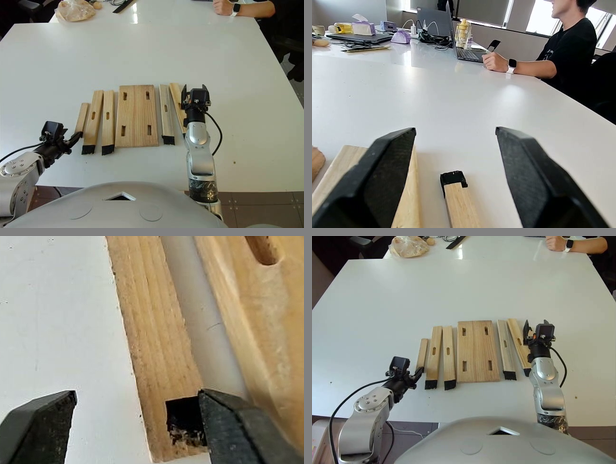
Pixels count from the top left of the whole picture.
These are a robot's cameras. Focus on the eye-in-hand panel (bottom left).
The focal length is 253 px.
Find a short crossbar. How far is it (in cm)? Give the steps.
Position in the image: (147, 321)
Edges: (124, 325), (182, 313)
Size in pixels = sqrt((182 - 124)^2 + (325 - 313)^2) = 59 px
Actual size ≈ 2.7 cm
Depth = focal length * actual size / size in pixels = 253 * 2.7 / 59 = 11.6 cm
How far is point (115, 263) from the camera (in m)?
0.127
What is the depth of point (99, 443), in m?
0.108
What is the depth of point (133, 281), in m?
0.123
